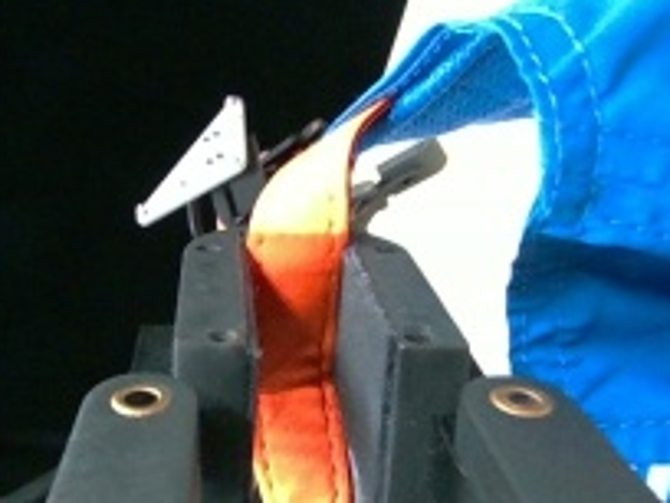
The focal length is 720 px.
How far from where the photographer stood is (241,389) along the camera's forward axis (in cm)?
8.1

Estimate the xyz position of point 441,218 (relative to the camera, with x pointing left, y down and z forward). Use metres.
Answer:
(-0.074, -0.024, 0.532)

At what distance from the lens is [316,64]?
1330mm

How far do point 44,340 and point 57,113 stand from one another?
1.445 feet

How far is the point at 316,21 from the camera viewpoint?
4.259 ft

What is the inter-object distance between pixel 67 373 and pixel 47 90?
1.835 feet

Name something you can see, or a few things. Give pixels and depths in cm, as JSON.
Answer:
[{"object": "orange strap", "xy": [297, 343], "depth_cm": 12.0}]

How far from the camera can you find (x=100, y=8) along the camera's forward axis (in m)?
1.107

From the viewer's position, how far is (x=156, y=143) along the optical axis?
4.084ft

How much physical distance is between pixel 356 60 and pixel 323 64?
0.069 meters

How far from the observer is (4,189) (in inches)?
45.08

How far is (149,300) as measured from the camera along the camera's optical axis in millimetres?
1369

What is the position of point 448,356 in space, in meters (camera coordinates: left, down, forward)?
(-0.012, 0.012, 0.082)

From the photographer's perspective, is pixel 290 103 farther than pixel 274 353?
Yes

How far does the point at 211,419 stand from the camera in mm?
80

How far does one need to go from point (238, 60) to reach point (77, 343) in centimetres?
61.7
